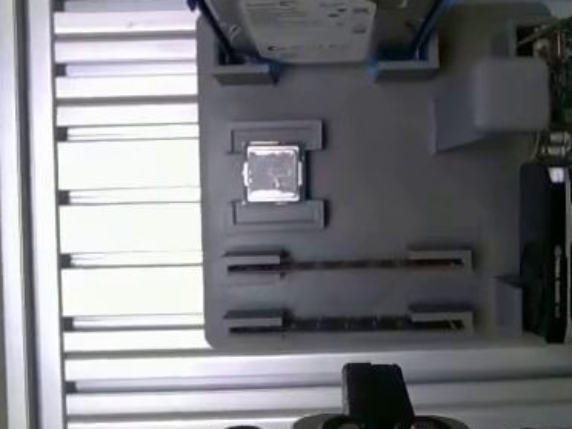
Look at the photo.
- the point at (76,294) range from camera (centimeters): 38.8
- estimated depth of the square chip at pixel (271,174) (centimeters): 35.7
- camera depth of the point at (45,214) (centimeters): 38.6
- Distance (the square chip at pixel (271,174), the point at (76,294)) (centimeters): 14.5
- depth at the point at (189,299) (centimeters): 38.2
